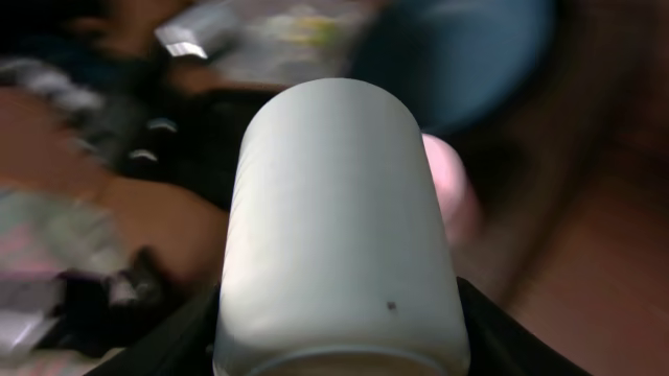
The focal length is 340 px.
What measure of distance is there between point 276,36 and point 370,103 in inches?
22.14

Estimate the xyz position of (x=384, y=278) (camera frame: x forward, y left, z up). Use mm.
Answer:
(70, -11, -19)

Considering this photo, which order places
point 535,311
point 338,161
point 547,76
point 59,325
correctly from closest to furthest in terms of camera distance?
point 338,161 < point 535,311 < point 547,76 < point 59,325

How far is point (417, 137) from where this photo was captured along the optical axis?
109mm

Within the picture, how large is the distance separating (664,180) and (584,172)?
43 millimetres

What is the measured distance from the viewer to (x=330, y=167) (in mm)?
86

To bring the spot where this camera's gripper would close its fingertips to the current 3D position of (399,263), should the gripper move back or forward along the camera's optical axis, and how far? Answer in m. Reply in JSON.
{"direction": "back", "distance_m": 0.021}

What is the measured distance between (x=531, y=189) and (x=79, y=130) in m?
0.327

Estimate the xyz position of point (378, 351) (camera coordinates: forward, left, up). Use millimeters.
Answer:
(64, -9, -31)

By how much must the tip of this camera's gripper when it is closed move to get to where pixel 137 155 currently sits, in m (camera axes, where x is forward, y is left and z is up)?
(0.113, 0.119, 0.054)

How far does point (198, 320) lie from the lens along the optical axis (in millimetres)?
78

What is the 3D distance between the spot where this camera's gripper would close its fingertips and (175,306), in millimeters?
508

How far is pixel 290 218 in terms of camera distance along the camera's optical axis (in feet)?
0.258

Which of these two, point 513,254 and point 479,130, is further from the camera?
point 479,130

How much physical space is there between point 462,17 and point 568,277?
0.274m

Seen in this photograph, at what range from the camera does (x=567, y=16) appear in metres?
0.299

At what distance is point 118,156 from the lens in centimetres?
20.3

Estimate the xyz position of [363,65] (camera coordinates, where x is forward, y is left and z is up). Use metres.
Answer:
(0.391, -0.037, 0.140)

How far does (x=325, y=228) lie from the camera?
76 millimetres

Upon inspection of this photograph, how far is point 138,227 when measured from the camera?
709 millimetres

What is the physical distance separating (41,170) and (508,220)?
978mm

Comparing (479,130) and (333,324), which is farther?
(479,130)

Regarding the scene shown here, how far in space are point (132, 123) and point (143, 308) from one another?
0.386 metres

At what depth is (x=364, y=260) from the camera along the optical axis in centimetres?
7.2

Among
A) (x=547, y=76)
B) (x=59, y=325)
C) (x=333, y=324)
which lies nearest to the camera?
(x=333, y=324)

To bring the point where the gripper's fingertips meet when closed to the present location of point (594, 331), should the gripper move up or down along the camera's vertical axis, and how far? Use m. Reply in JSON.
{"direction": "down", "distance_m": 0.060}

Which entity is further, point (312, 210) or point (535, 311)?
point (535, 311)
